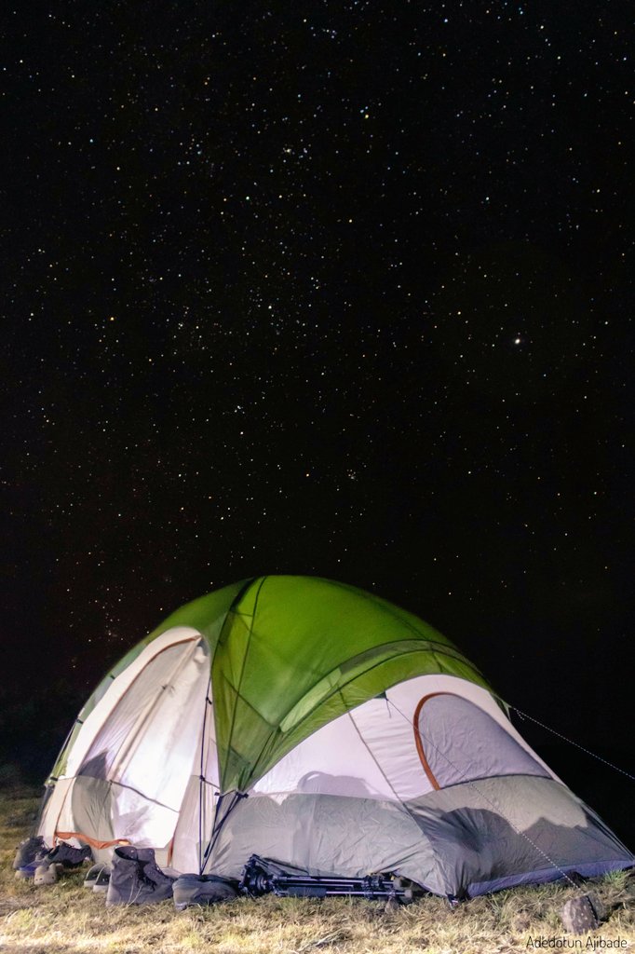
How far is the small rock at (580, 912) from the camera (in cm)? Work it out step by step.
Opposite edges: (560, 914), (599, 914)
Physical size ≈ 23.5 cm
Apparent size = 599 − 560 = 39 px
Focal length ≈ 700 px
Depth = focal length × physical size / apparent size = 700 × 23.5 / 39 = 421.8 cm
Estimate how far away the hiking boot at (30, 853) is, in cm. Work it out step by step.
Opposite edges: (37, 836), (20, 872)
Physical size ≈ 33.3 cm
Apparent size = √((37 − 20)² + (872 − 836)²) = 40 px
Depth = focal length × physical size / apparent size = 700 × 33.3 / 40 = 582.7 cm
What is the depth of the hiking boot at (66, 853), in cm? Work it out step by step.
Opposite edges: (47, 852), (91, 859)
Physical size ≈ 35.8 cm
Apparent size = √((91 − 47)² + (859 − 852)²) = 45 px
Depth = focal length × physical size / apparent size = 700 × 35.8 / 45 = 556.9 cm
